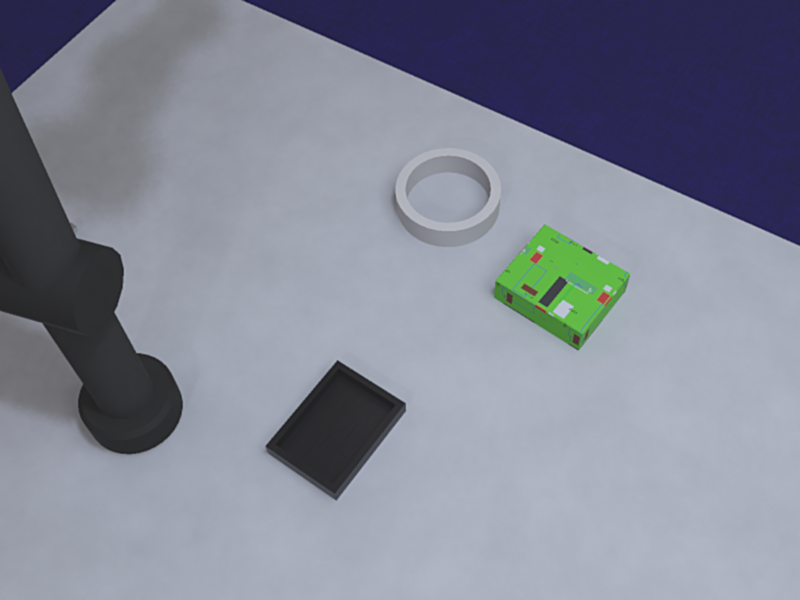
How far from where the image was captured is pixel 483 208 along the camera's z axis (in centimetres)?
85.8

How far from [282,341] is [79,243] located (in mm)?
244

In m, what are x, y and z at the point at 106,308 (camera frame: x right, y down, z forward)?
(-0.190, 0.005, 0.633)

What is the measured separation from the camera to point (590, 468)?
752 mm

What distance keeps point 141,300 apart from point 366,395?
0.721 feet

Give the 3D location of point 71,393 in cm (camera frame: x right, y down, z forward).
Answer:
(-26.9, 7.7, 80.3)

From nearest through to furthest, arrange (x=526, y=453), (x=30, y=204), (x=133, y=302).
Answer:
(x=30, y=204) → (x=526, y=453) → (x=133, y=302)

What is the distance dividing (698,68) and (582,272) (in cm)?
119.7

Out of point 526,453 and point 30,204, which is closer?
point 30,204

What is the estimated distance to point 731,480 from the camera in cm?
74.3

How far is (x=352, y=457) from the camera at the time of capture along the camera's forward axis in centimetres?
76.1

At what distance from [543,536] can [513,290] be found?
0.201 metres

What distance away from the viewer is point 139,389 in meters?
0.733

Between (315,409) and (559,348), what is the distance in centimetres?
20.7

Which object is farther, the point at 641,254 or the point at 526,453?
the point at 641,254

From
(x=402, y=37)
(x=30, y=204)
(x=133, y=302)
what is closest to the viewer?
(x=30, y=204)

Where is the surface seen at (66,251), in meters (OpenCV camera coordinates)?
(-0.200, -0.029, 0.587)

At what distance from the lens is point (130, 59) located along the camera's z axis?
39.58 inches

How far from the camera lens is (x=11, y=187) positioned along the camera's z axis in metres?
0.526

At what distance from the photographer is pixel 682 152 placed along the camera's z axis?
174.9cm

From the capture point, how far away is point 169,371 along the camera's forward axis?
0.774 metres

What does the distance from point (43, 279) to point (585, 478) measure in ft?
1.370

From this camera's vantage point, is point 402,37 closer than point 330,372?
No
